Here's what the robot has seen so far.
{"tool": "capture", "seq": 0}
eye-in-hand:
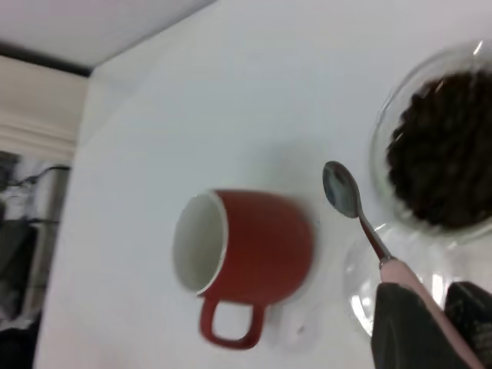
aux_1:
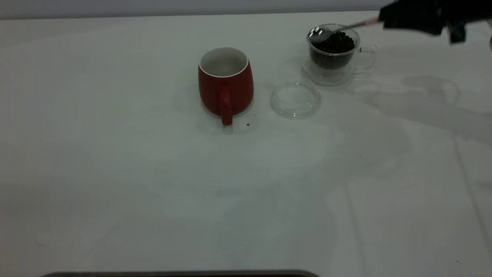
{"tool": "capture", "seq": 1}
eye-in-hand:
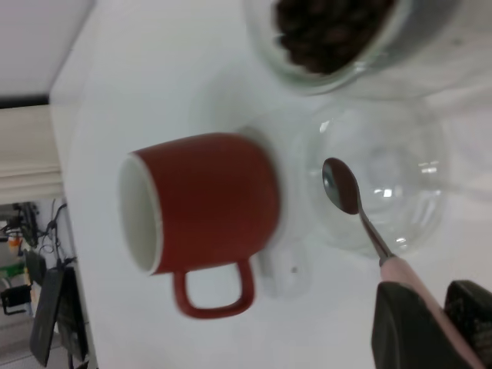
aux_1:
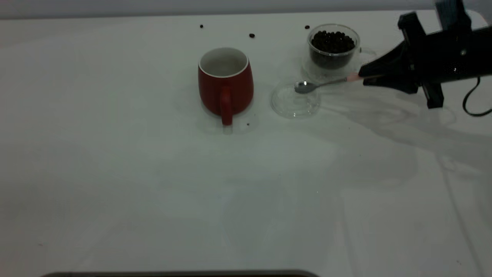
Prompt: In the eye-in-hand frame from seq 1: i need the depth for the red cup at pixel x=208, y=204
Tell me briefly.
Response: Close to 0.283 meters.

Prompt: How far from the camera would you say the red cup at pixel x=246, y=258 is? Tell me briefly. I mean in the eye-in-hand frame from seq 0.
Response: Estimated at 0.332 meters.

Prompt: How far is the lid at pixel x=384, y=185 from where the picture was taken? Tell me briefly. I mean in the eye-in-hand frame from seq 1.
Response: It's about 0.241 meters away.

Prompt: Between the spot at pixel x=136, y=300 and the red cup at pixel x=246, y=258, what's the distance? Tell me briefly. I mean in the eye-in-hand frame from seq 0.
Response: It comes to 0.324 meters.

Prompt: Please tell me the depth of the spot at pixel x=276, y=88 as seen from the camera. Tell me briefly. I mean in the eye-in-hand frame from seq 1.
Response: It's 0.305 meters away.

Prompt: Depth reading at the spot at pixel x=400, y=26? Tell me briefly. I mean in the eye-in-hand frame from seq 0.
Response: That's 0.341 meters.

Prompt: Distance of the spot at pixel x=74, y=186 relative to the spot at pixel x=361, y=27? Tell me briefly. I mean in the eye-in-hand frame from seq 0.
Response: About 0.674 meters.

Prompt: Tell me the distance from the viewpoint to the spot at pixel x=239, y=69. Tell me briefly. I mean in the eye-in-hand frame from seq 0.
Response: 0.502 meters or so.

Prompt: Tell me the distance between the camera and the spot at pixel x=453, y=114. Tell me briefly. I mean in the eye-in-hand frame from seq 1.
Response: The depth is 0.205 meters.

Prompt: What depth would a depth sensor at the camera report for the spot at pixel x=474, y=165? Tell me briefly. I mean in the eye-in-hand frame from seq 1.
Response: Maybe 0.200 meters.

